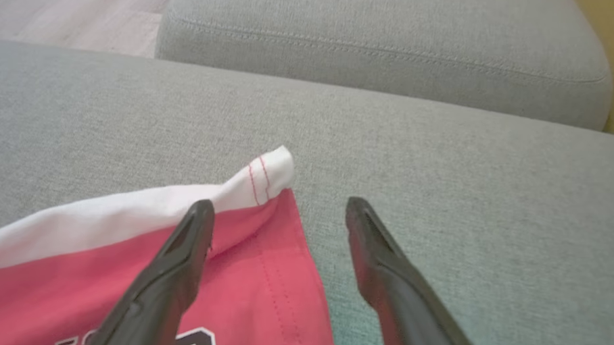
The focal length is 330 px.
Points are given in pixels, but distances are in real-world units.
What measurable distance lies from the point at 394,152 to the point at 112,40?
108.5 cm

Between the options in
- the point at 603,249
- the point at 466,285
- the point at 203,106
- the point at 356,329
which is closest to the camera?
the point at 356,329

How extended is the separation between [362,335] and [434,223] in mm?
70

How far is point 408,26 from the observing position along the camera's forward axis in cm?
37.4

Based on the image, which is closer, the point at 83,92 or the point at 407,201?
the point at 407,201

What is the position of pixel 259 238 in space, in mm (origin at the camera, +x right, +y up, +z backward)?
(-20, -28, -137)

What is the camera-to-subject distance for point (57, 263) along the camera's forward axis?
4.60 inches

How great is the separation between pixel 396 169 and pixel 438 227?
0.133 feet

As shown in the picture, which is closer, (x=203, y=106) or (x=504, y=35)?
(x=203, y=106)

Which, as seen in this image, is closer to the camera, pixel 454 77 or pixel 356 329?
pixel 356 329

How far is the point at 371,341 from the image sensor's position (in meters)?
0.13

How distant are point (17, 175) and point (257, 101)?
0.15m

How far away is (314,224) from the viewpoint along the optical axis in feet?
0.53

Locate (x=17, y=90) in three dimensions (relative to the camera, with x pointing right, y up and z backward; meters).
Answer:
(-0.208, 0.059, -0.218)

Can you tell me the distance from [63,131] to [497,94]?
1.323ft

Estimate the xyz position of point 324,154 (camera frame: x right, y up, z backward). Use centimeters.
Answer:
(1.0, 1.1, -19.7)

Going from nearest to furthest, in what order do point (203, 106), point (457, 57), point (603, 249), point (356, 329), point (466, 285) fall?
1. point (356, 329)
2. point (466, 285)
3. point (603, 249)
4. point (203, 106)
5. point (457, 57)

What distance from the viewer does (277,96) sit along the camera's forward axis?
23.6 cm

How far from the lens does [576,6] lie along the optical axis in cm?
43.1

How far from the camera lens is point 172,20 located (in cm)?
38.3

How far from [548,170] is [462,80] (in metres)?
0.19

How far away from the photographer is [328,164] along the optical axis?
0.629 feet

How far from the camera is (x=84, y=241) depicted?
11.8 centimetres
